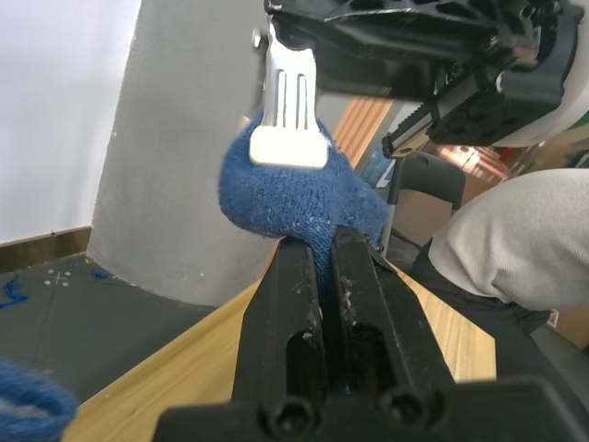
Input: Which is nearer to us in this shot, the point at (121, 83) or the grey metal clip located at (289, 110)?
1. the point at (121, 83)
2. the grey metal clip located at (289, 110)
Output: 2.
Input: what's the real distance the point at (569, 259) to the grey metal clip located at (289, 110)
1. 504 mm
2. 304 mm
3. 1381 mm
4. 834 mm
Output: 4.
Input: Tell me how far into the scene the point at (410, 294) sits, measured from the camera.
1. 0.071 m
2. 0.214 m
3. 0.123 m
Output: 1.
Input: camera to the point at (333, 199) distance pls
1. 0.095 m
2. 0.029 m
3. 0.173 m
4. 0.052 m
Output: 1.
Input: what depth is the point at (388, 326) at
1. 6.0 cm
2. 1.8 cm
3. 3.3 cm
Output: 1.
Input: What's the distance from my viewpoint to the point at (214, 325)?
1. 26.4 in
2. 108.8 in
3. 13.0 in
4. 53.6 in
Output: 3.
